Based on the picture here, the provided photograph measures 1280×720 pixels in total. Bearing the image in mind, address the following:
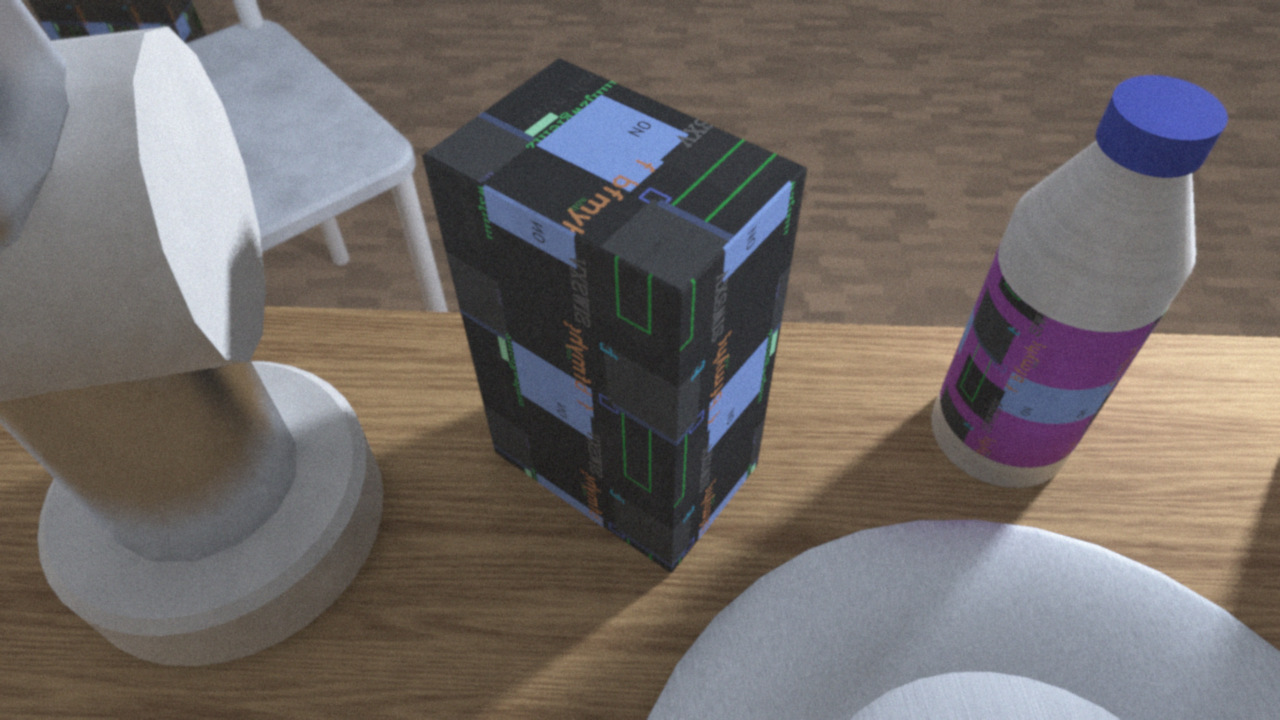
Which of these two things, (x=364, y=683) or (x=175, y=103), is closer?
(x=175, y=103)

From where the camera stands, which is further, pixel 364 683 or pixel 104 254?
pixel 364 683

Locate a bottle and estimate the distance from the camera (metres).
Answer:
(1078, 286), 0.278 metres

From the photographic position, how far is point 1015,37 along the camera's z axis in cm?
204.2

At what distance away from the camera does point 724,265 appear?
0.767 feet

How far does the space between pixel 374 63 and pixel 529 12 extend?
0.384m

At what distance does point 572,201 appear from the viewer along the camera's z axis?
0.241m

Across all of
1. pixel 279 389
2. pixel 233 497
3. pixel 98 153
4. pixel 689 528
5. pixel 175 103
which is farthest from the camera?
pixel 279 389

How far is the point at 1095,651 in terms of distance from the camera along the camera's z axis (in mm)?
311

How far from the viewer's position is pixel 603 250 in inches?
9.04

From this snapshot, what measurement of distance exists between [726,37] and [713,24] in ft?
0.198

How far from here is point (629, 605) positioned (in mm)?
332

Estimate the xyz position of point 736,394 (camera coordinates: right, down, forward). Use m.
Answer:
(0.032, 0.011, 0.297)

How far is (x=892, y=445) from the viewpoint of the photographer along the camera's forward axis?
0.375 metres

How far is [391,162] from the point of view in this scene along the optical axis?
1.072 m

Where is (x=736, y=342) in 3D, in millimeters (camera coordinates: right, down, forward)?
(29, -5, 271)

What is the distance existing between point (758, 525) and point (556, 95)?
0.179 m

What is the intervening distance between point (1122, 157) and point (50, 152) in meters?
0.269
